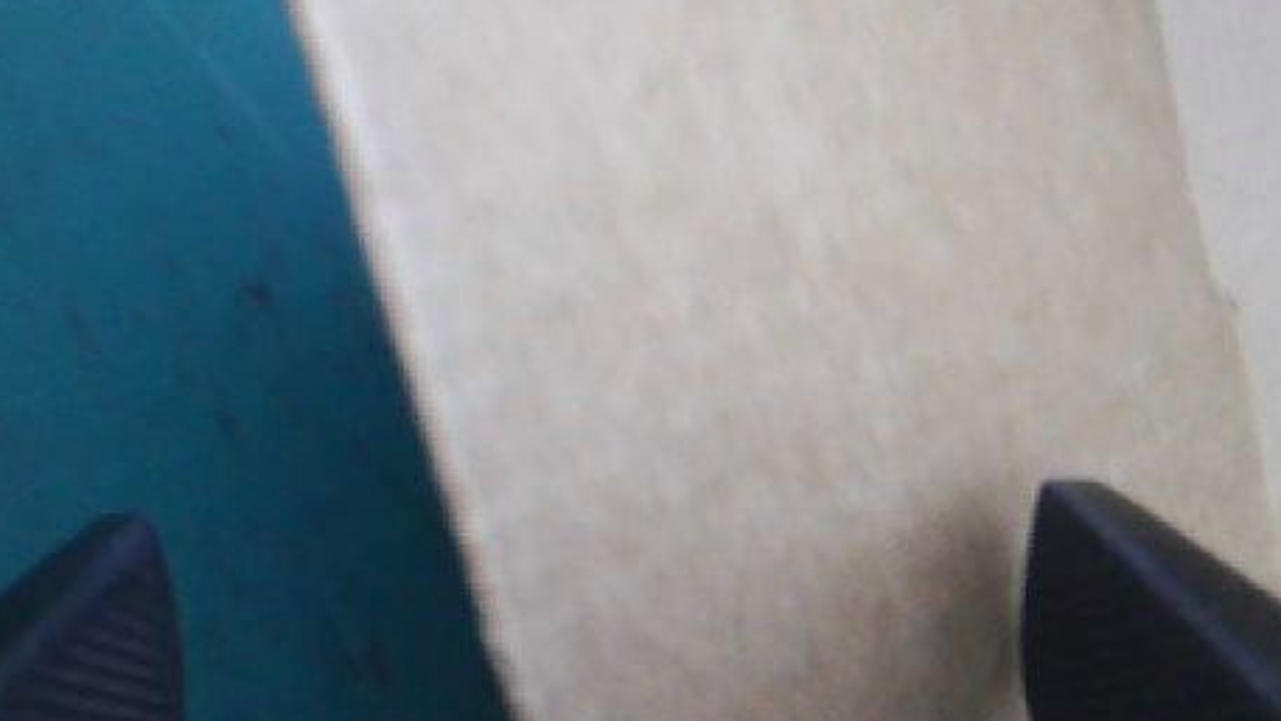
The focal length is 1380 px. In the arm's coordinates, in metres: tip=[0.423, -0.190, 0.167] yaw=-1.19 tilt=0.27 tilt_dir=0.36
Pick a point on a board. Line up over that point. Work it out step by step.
Board: at (791, 338)
Going straight down, the gripper lands at: (601, 601)
Error right in the image ~ 0.016 m
Error up in the image ~ 0.024 m
Image right, in the arm's axes = (cos(yaw), sin(yaw)) = (cos(-1.19), sin(-1.19)) = (0.372, -0.928)
Image up, in the arm's axes = (-sin(yaw), cos(yaw)) = (0.928, 0.372)
Move = error right * image right + error up * image up = 0.016 * (0.372, -0.928) + 0.024 * (0.928, 0.372) = (0.028, -0.006) m
Goal = tip + move = (0.423, -0.190) + (0.028, -0.006) = (0.451, -0.196) m
Distance to move = sqrt(0.028**2 + (-0.006)**2) = 0.029 m
Lined up already (within 0.02 m)? 0.029 >= 0.02, so no
